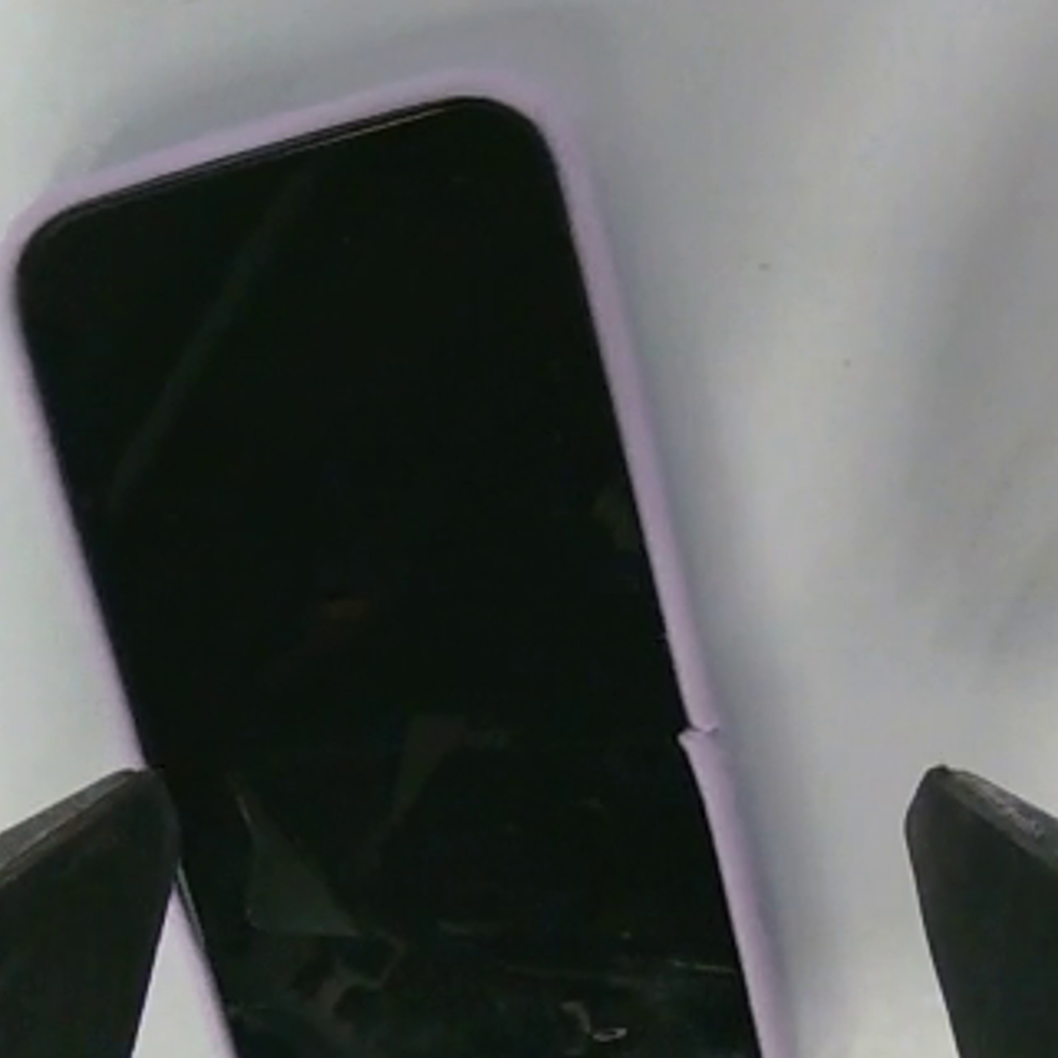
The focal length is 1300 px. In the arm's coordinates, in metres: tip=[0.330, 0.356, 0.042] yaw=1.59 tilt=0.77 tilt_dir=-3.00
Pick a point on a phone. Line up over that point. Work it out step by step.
Phone: at (324, 347)
Going straight down, the gripper lands at: (557, 750)
Offset right in the picture ≈ -0.029 m
Offset up in the picture ≈ 0.053 m
Picture right, in the arm's axes = (cos(yaw), sin(yaw)) = (cos(1.59), sin(1.59)) = (-0.019, 1.000)
Picture up, in the arm's axes = (-sin(yaw), cos(yaw)) = (-1.000, -0.019)
Move = offset right × picture right + offset up × picture up = -0.029 × (-0.019, 1.000) + 0.053 × (-1.000, -0.019) = (-0.052, -0.030) m
Target = tip + move = (0.330, 0.356) + (-0.052, -0.030) = (0.278, 0.326) m
Length of the move = √((-0.052)² + (-0.030)²) = 0.060 m
Lined up before moving (within 0.02 m)? 0.060 ≥ 0.02, so no
